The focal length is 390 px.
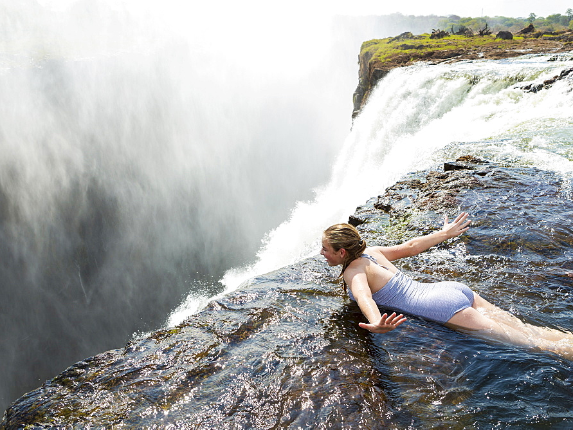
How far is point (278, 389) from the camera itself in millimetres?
3397

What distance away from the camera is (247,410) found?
3.20 meters

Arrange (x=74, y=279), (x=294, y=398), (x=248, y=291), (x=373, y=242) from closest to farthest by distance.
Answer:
(x=294, y=398), (x=248, y=291), (x=373, y=242), (x=74, y=279)

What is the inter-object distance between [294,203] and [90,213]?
21480 mm

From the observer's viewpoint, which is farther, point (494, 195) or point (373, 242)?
point (494, 195)

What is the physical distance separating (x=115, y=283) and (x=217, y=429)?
30.7 metres

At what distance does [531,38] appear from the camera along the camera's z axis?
37.6 metres

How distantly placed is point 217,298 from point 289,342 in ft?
5.48

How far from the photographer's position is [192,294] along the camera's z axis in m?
28.5

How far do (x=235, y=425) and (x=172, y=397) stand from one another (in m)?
0.70

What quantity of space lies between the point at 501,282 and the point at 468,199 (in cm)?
315

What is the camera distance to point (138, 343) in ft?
14.5

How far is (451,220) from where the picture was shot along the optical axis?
6906 millimetres

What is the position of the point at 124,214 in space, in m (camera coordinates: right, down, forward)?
(-15.42, -0.09, 36.90)

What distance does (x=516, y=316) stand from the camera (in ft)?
13.5

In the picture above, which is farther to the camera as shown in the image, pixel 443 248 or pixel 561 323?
pixel 443 248

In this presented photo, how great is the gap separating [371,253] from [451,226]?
3.90ft

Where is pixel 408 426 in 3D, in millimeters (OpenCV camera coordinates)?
(915, 1581, 2878)

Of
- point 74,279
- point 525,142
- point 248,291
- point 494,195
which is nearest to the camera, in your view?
point 248,291

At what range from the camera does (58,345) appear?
25.6m

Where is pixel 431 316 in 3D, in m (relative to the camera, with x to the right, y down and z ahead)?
(1.55, 1.09, 4.13)

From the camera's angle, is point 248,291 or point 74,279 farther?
point 74,279

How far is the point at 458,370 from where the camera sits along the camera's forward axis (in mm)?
3460
